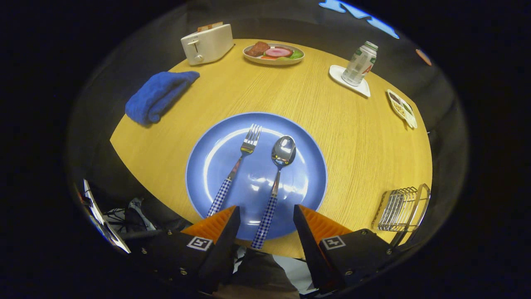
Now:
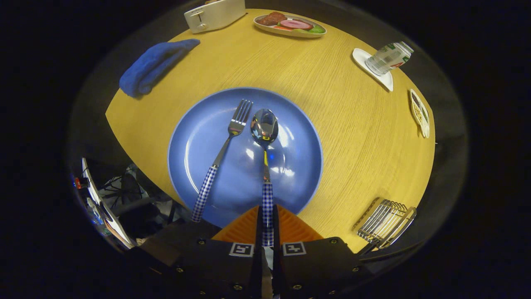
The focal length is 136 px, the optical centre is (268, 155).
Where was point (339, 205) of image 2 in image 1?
[351, 204]
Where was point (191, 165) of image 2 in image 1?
[208, 180]
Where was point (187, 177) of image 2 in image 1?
[204, 191]
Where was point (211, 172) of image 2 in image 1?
[226, 183]
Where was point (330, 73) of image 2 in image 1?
[314, 94]
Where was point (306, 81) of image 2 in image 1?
[296, 104]
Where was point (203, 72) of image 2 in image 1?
[209, 104]
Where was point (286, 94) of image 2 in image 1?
[281, 116]
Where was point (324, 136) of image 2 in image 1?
[320, 145]
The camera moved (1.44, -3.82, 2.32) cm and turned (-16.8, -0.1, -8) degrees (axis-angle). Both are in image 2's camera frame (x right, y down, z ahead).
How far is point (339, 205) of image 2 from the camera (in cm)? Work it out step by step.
In image 1: (351, 204)
Lens distortion: too large to triangulate
Estimated depth: about 19.3 cm
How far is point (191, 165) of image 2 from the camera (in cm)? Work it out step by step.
In image 1: (208, 180)
Lens distortion: too large to triangulate
Estimated depth: about 17.3 cm
